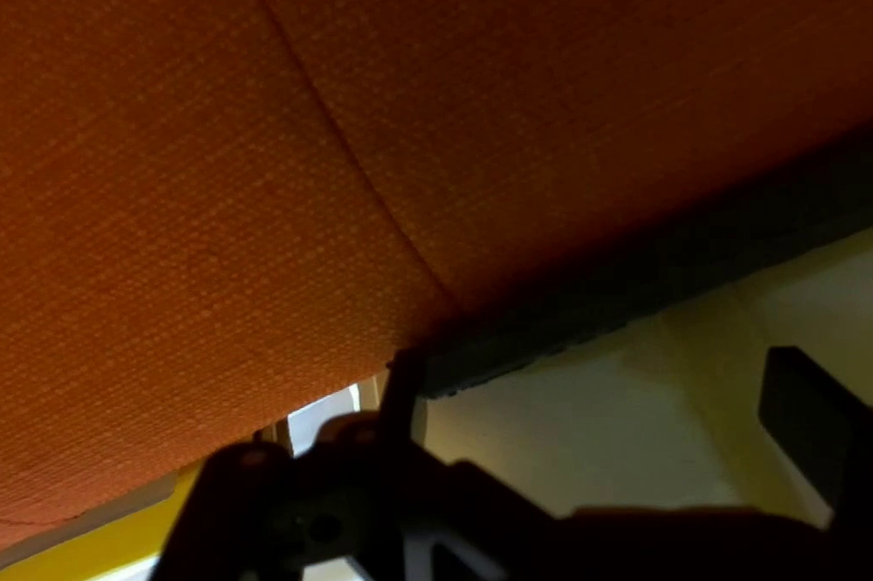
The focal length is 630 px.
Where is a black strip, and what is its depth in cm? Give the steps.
Location: (699, 245)
Edges: (692, 207), (724, 284)
Apparent size = √((724 - 692)² + (284 - 207)²) = 83 px
Actual size ≈ 2.4 cm
Depth = focal length · actual size / apparent size = 630 · 2.4 / 83 = 18.2 cm
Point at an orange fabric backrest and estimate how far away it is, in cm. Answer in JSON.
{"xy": [270, 175], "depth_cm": 16.1}
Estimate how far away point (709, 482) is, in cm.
18.6
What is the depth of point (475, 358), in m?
0.181
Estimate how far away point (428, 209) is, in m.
0.166
